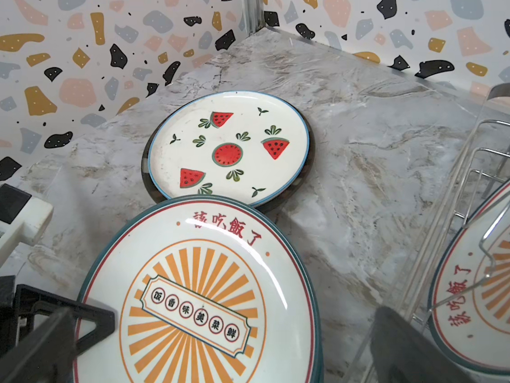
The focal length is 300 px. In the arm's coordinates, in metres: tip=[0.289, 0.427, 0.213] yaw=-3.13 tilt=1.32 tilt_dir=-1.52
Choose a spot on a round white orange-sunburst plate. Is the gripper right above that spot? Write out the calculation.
Round white orange-sunburst plate: at (211, 353)
Going straight down, the gripper lands: below the image
Gap right in the image ≈ -0.038 m
Gap up in the image ≈ 0.048 m
Image right, in the arm's axes = (cos(yaw), sin(yaw)) = (cos(-3.13), sin(-3.13)) = (-1.000, -0.012)
Image up, in the arm's axes = (-sin(yaw), cos(yaw)) = (0.012, -1.000)
Move = gap right × image right + gap up × image up = -0.038 × (-1.000, -0.012) + 0.048 × (0.012, -1.000) = (0.039, -0.048) m
Goal = tip + move = (0.289, 0.427) + (0.039, -0.048) = (0.328, 0.379) m
Distance to move = √(0.039² + (-0.048)²) = 0.062 m
Lined up (within 0.02 m)? 0.062 ≥ 0.02, so no
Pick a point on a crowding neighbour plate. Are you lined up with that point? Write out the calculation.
Crowding neighbour plate: at (232, 147)
Going straight down, the gripper lands: below the image
Gap right in the image ≈ -0.012 m
Gap up in the image ≈ 0.266 m
Image right, in the arm's axes = (cos(yaw), sin(yaw)) = (cos(-3.13), sin(-3.13)) = (-1.000, -0.012)
Image up, in the arm's axes = (-sin(yaw), cos(yaw)) = (0.012, -1.000)
Move = gap right × image right + gap up × image up = -0.012 × (-1.000, -0.012) + 0.266 × (0.012, -1.000) = (0.015, -0.266) m
Goal = tip + move = (0.289, 0.427) + (0.015, -0.266) = (0.304, 0.161) m
Distance to move = √(0.015² + (-0.266)²) = 0.266 m
Lined up (within 0.02 m)? 0.266 ≥ 0.02, so no
